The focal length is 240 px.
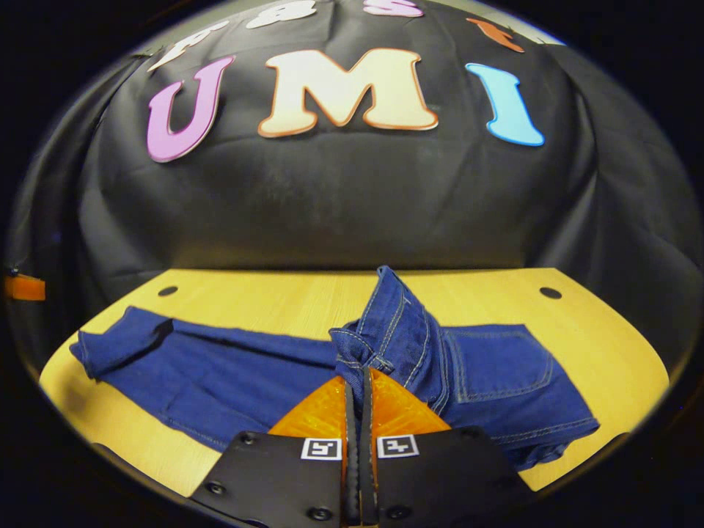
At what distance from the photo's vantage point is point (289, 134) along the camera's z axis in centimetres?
41.7

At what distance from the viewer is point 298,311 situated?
1.550 ft

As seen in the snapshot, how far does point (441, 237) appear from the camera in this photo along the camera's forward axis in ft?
1.678

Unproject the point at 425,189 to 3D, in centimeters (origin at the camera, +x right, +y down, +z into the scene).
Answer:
(15.8, -18.3, 46.5)

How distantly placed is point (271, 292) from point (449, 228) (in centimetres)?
45.4

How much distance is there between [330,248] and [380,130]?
1.059 feet

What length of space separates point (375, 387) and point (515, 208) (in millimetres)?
587

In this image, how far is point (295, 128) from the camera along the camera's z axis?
0.407m

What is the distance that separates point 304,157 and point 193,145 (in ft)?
1.092

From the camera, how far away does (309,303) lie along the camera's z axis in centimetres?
49.4

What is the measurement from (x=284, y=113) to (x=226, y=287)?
50.4cm

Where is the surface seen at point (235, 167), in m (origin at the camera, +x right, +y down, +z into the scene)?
(-0.276, -0.261, 0.462)

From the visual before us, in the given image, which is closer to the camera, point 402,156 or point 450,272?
point 402,156

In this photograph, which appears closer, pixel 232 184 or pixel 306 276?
pixel 232 184

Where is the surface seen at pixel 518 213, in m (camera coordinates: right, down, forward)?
(0.422, -0.151, 0.474)

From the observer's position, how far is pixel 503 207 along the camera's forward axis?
470mm

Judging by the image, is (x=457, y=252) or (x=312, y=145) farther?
(x=457, y=252)

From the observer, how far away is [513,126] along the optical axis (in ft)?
1.251

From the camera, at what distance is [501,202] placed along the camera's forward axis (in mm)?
465

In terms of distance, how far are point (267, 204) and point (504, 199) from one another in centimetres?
56.8

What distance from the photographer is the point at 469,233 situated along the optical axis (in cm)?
50.3
